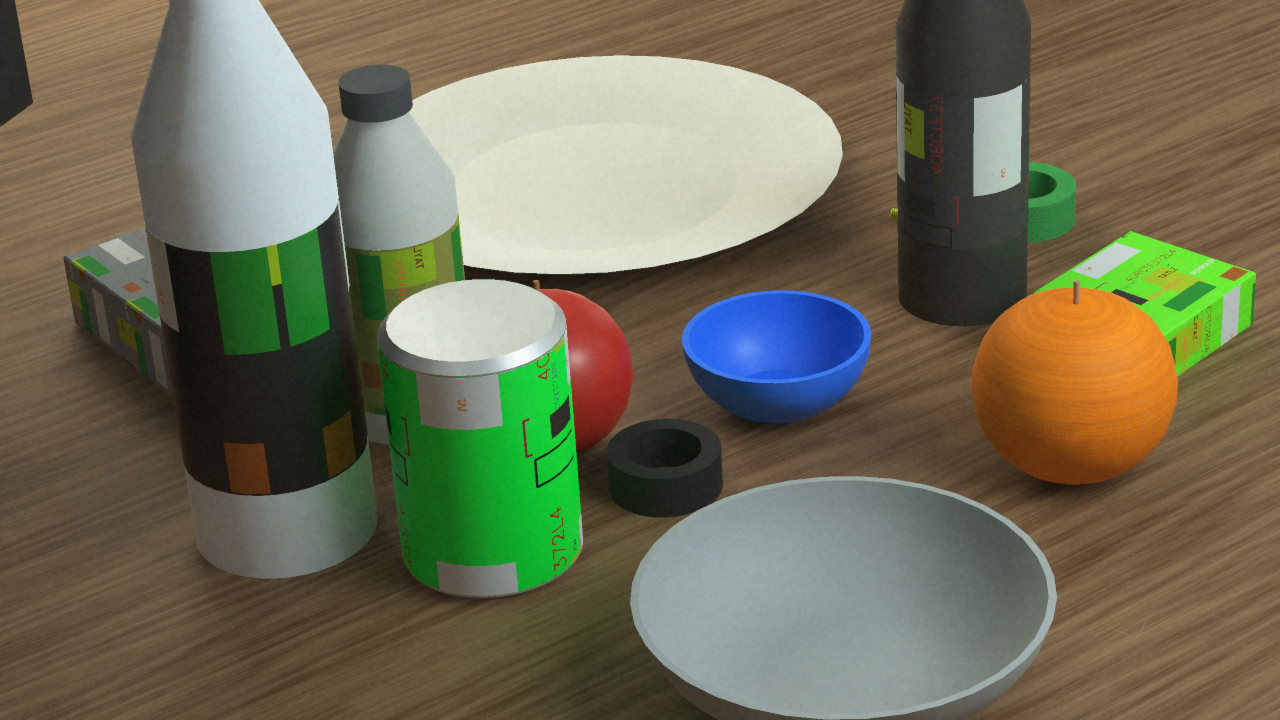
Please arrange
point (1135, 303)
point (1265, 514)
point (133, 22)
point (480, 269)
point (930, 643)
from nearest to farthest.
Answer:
1. point (930, 643)
2. point (1265, 514)
3. point (1135, 303)
4. point (480, 269)
5. point (133, 22)

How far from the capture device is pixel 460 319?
1071 mm

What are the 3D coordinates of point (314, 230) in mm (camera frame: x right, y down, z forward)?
(-125, -50, 1058)

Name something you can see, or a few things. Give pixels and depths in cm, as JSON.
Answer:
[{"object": "plate", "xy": [624, 160], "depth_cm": 143.3}]

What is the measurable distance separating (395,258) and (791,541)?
0.697 ft

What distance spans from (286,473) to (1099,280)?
1.269ft

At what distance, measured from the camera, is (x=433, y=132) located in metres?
1.46

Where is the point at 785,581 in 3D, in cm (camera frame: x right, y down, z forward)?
(5.7, 8.7, 107.8)

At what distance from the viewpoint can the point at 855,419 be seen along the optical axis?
3.944 feet

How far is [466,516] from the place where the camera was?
3.520 ft

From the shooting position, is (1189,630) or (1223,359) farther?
(1223,359)

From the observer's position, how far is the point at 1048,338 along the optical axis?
1109 millimetres

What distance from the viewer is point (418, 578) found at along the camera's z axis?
110.3cm

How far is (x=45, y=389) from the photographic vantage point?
1265mm

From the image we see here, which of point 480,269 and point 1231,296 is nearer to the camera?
point 1231,296

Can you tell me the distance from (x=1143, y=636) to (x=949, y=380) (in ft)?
0.68

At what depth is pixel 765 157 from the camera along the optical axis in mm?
1415

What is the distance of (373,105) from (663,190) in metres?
0.29
